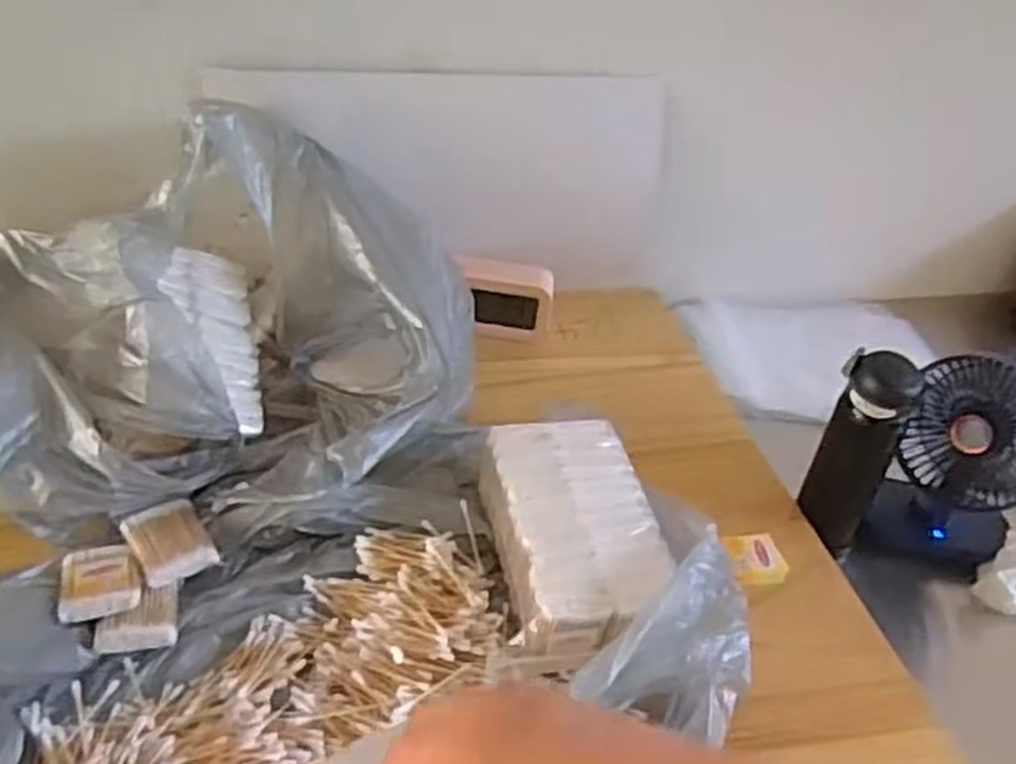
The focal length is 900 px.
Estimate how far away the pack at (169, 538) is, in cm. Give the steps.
Edges: (153, 506), (188, 577)
Real span ≈ 6.4 cm
Apparent span = √((188 - 153)² + (577 - 506)²) = 79 px
Distance = focal length · real span / apparent span = 900 · 6.4 / 79 = 72.9 cm
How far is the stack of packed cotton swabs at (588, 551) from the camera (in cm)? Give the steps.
Edges: (532, 422), (597, 648)
Real span ≈ 19.4 cm
Apparent span = √((597 - 532)² + (648 - 422)²) = 235 px
Distance = focal length · real span / apparent span = 900 · 19.4 / 235 = 74.3 cm
